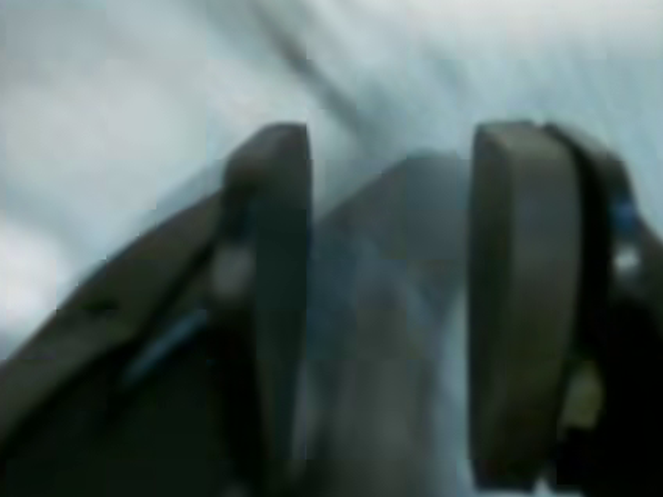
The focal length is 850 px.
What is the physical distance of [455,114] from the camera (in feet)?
0.533

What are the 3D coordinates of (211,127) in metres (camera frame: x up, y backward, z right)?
(0.022, -0.156, -0.021)

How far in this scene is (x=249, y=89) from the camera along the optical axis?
15.8cm

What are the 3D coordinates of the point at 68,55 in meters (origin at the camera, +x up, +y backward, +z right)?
(0.034, -0.154, -0.045)

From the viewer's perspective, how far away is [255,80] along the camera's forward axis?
158mm

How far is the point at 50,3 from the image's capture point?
0.502 ft

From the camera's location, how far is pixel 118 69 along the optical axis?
0.508 ft

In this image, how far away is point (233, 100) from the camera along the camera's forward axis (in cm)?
15.7

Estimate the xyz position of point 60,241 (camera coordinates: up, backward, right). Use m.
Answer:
(0.001, -0.155, -0.047)

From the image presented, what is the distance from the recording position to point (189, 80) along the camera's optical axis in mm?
157

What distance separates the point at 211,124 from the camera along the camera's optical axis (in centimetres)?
15.6

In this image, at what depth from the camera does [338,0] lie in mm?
159
